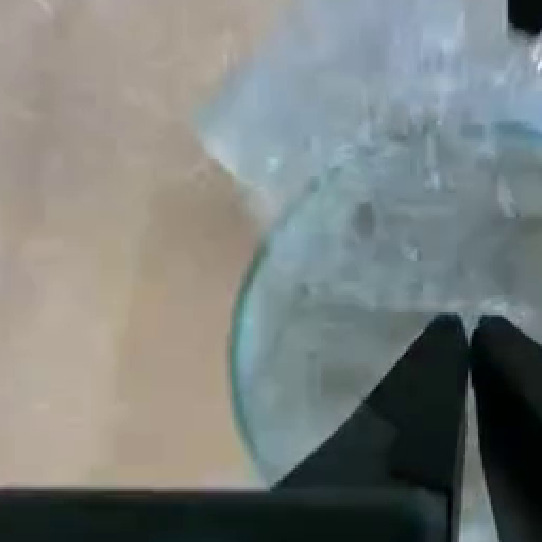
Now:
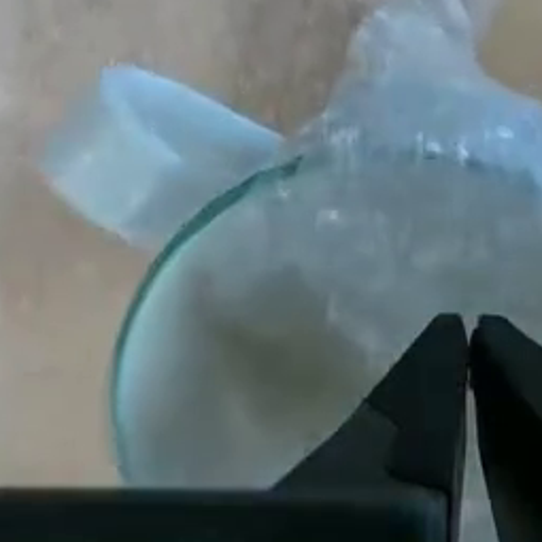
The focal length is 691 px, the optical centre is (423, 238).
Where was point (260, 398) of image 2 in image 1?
out of view
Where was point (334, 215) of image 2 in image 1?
hidden
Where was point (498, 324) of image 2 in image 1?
on the gripper
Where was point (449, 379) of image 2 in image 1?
on the gripper
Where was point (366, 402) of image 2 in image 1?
on the gripper
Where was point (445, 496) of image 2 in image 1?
on the gripper
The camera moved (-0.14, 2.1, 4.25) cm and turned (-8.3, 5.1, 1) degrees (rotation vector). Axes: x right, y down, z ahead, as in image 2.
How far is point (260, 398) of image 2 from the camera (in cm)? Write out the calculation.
Match in image 1: out of view, so can't triangulate
Estimated depth ≈ 9.9 cm
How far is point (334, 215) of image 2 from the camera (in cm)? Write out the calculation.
Match in image 1: hidden, so can't triangulate
Estimated depth ≈ 9.5 cm
